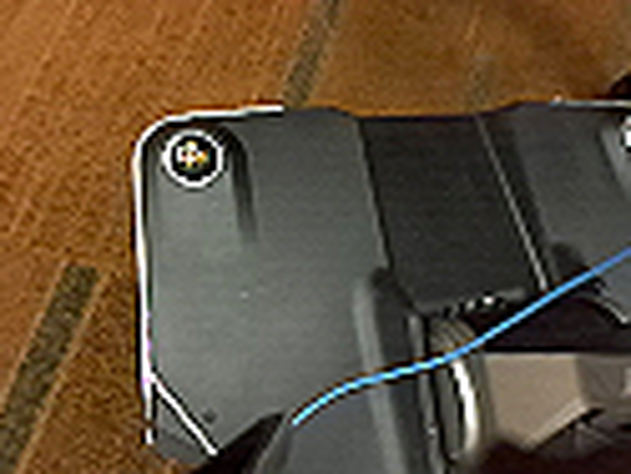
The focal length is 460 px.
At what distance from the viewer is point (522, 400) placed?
33.3 cm

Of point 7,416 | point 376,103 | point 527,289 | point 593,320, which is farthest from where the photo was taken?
point 376,103

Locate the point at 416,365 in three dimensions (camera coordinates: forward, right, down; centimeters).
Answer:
(39.1, 8.8, 11.2)

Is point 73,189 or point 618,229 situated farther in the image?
point 73,189

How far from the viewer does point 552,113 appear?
0.539 metres

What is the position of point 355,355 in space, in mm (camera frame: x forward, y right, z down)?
(418, 38, 109)

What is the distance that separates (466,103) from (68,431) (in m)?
0.833

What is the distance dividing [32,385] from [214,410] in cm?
38.8

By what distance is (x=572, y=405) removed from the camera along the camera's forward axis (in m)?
0.294

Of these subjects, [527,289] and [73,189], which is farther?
[73,189]

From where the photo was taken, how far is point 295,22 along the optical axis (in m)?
0.818

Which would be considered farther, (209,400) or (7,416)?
(7,416)

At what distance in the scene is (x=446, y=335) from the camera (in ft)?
1.345

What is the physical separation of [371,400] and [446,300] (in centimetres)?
13.2

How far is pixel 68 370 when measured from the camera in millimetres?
662

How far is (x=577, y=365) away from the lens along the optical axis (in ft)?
0.965

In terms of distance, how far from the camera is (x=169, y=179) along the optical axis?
448mm

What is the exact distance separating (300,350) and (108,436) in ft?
1.286

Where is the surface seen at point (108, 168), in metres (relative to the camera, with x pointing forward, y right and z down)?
(0.721, -0.311, -0.103)

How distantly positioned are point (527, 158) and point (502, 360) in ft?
0.894

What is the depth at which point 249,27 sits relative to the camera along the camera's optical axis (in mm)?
802

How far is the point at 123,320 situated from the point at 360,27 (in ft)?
2.100

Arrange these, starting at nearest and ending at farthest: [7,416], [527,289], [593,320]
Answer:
[593,320]
[527,289]
[7,416]
